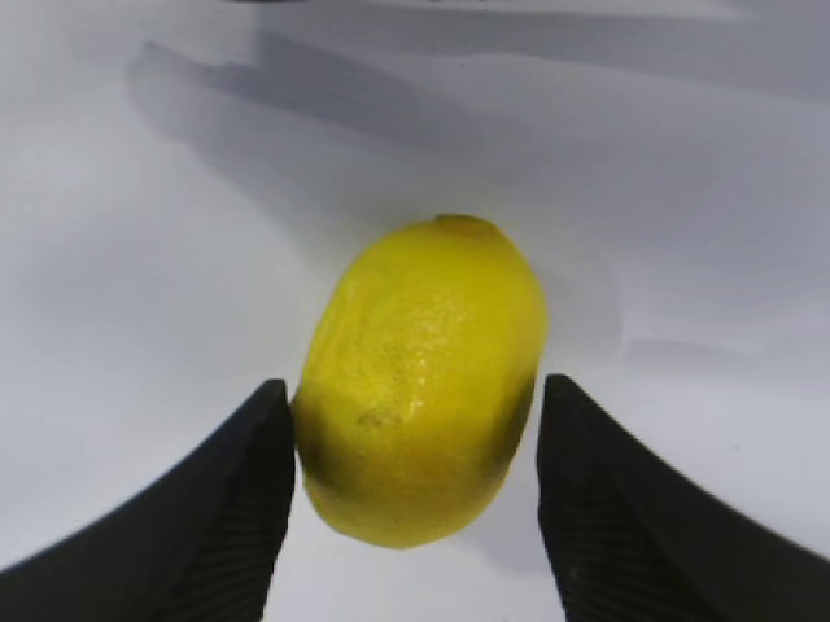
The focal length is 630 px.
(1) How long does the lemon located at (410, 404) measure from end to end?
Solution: 70 millimeters
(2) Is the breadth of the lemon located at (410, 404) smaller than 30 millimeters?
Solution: No
